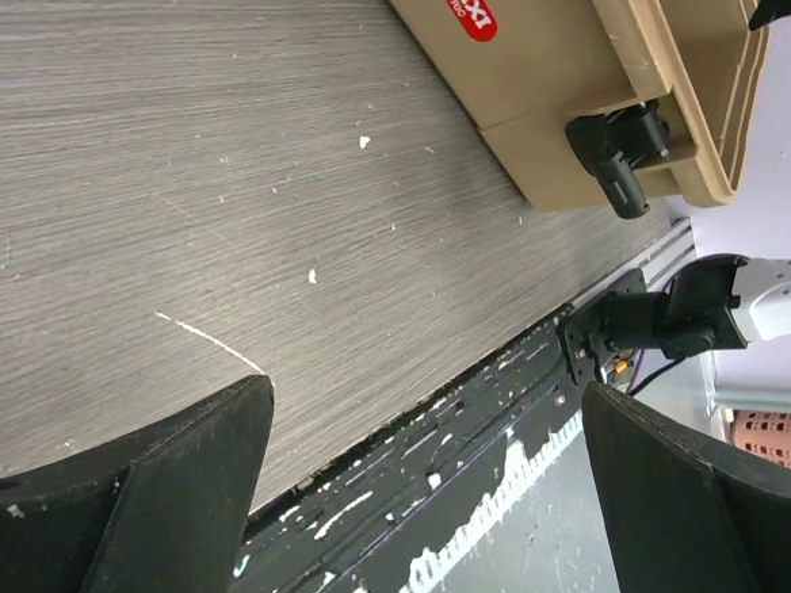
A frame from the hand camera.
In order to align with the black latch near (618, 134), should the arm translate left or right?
right
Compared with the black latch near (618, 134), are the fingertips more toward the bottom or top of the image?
bottom
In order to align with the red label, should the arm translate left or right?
right
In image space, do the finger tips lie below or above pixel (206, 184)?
below
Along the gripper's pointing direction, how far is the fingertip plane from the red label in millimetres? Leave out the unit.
302
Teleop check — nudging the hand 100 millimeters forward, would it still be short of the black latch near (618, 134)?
yes
